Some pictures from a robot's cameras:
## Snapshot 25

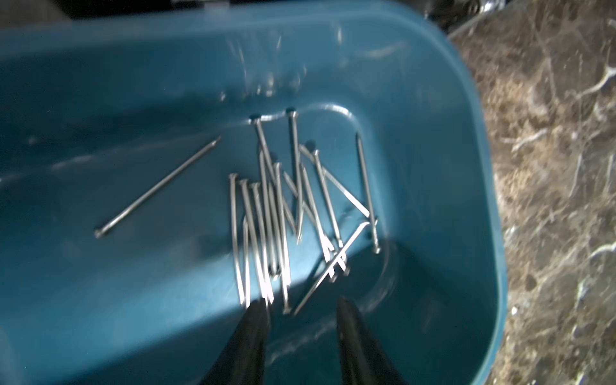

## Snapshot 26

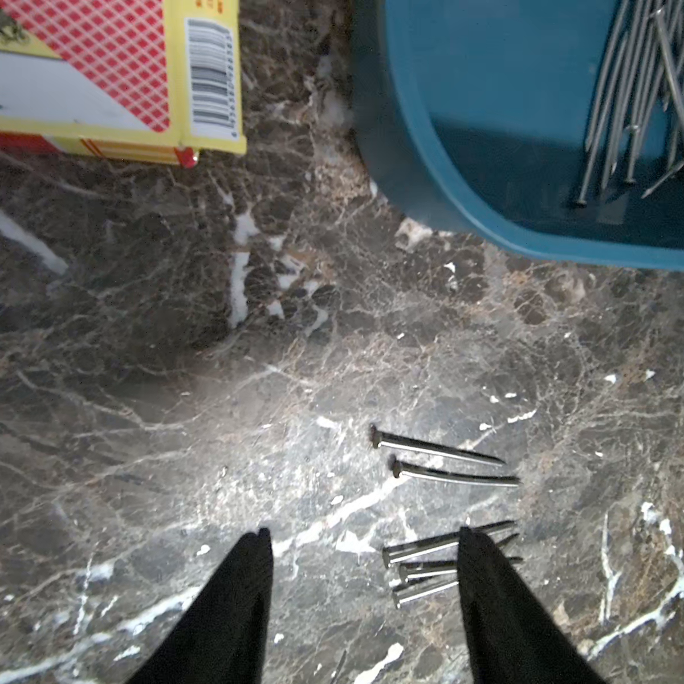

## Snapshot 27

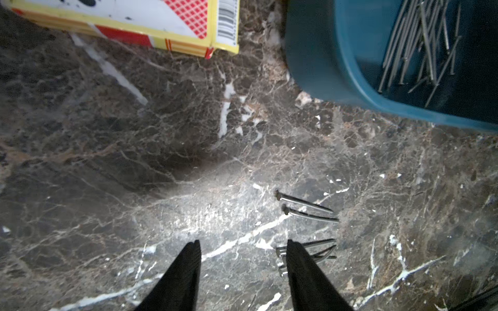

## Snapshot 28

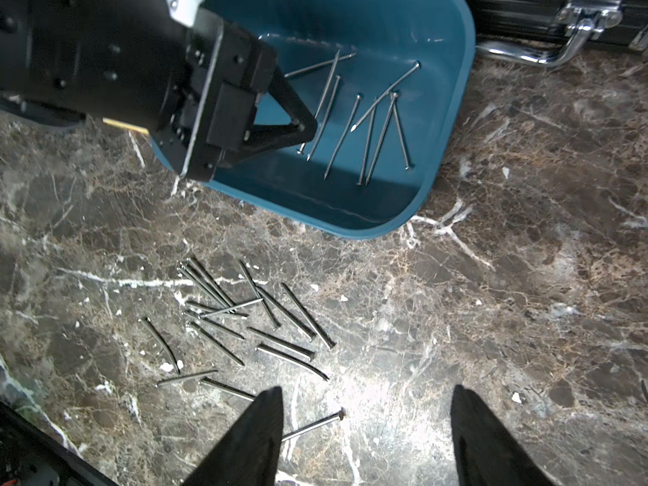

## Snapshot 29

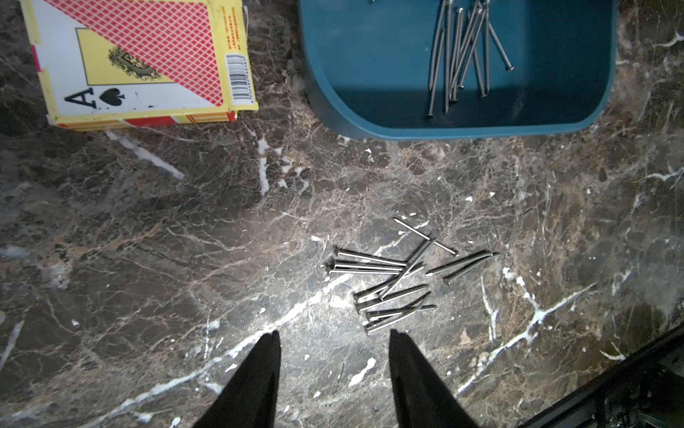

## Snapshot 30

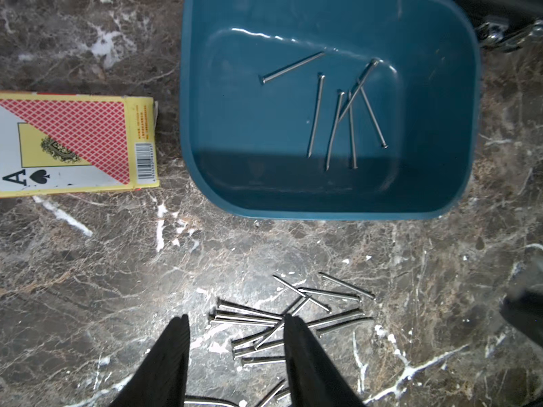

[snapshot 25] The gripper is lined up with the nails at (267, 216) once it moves 2.1cm to the left and 1.5cm up.
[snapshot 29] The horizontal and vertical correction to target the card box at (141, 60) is 11.2cm to the left and 9.7cm up.
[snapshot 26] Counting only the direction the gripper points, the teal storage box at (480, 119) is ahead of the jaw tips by 11.5cm.
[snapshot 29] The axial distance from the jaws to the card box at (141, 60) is 9.7cm.
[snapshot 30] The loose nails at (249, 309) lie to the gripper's right.
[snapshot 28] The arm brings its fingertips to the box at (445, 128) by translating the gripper 4.8cm to the right, 6.4cm up and 11.8cm forward.
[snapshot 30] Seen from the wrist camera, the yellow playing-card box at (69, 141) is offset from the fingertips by 12.0cm to the left.
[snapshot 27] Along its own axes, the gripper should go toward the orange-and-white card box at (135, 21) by 5.7cm to the left and 10.3cm up.
